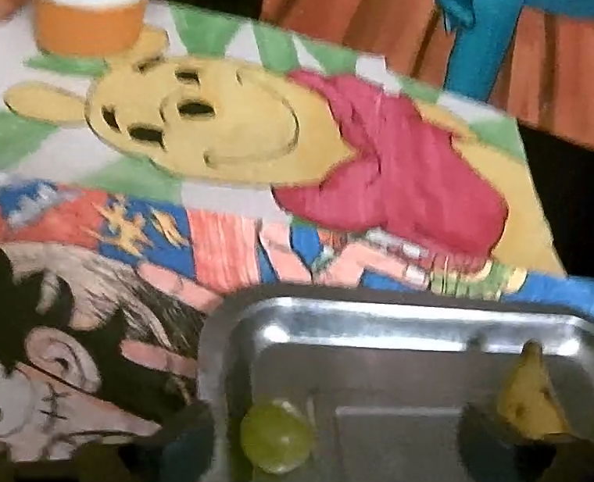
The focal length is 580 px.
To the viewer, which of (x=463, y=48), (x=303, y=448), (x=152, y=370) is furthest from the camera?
(x=463, y=48)

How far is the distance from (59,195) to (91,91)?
122 mm

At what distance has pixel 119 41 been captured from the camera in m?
0.384

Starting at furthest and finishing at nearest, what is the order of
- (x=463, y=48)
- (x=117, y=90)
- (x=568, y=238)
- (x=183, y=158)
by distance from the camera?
(x=568, y=238) > (x=463, y=48) > (x=117, y=90) > (x=183, y=158)

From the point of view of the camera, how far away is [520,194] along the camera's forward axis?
0.400m

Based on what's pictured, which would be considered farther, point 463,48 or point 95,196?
point 463,48

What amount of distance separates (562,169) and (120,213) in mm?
694

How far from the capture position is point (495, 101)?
0.714 meters

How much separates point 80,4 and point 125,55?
6.0 centimetres

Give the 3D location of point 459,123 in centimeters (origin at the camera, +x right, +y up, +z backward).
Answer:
(13.0, 9.7, -45.2)

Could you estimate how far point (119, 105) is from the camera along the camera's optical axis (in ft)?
1.153

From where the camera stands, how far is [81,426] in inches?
7.65

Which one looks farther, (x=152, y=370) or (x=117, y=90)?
(x=117, y=90)

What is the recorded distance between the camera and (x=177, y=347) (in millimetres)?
232

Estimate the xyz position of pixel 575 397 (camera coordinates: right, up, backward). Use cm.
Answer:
(13.2, -7.4, -24.6)

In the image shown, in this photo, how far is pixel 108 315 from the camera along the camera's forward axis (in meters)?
0.235

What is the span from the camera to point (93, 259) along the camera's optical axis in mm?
249

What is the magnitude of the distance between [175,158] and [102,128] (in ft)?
0.169

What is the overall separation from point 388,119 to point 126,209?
22.2cm

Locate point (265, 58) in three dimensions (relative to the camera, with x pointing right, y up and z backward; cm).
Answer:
(-2.5, 14.0, -42.8)

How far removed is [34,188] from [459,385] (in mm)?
220

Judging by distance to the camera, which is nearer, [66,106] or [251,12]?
[66,106]

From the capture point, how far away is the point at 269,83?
40.5 cm
